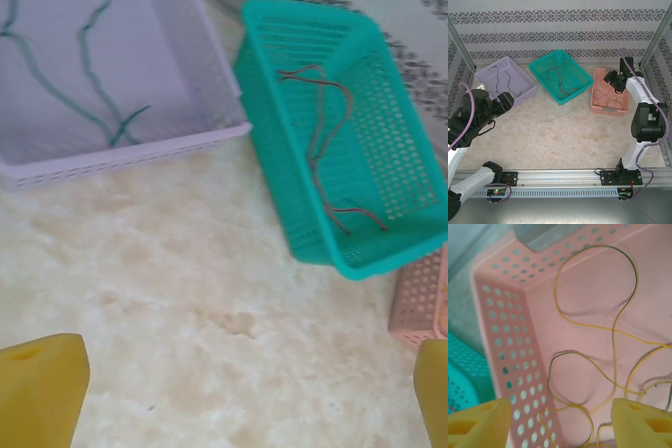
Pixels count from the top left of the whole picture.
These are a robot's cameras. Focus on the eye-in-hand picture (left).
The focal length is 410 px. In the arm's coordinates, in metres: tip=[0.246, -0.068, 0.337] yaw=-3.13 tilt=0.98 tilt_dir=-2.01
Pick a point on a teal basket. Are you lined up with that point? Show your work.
Teal basket: at (282, 178)
Where the gripper would land, going straight down: (41, 369)
Error right in the picture: about 0.220 m
Error up in the picture: about 0.217 m
Picture right, in the arm's axes = (cos(yaw), sin(yaw)) = (cos(-3.13), sin(-3.13)) = (-1.000, -0.012)
Picture up, in the arm's axes = (-sin(yaw), cos(yaw)) = (0.012, -1.000)
Move = error right * picture right + error up * picture up = 0.220 * (-1.000, -0.012) + 0.217 * (0.012, -1.000) = (-0.217, -0.220) m
Target = tip + move = (0.246, -0.068) + (-0.217, -0.220) = (0.029, -0.288) m
Length of the move = sqrt((-0.217)^2 + (-0.220)^2) = 0.309 m
Lined up (within 0.02 m)? 0.309 >= 0.02, so no
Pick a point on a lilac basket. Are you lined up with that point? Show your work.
Lilac basket: at (110, 157)
Where the gripper would land, going straight down: (41, 369)
Error right in the picture: about 0.013 m
Error up in the picture: about 0.171 m
Picture right, in the arm's axes = (cos(yaw), sin(yaw)) = (cos(-3.13), sin(-3.13)) = (-1.000, -0.012)
Picture up, in the arm's axes = (-sin(yaw), cos(yaw)) = (0.012, -1.000)
Move = error right * picture right + error up * picture up = 0.013 * (-1.000, -0.012) + 0.171 * (0.012, -1.000) = (-0.011, -0.171) m
Target = tip + move = (0.246, -0.068) + (-0.011, -0.171) = (0.235, -0.239) m
Length of the move = sqrt((-0.011)^2 + (-0.171)^2) = 0.171 m
Lined up (within 0.02 m)? 0.171 >= 0.02, so no
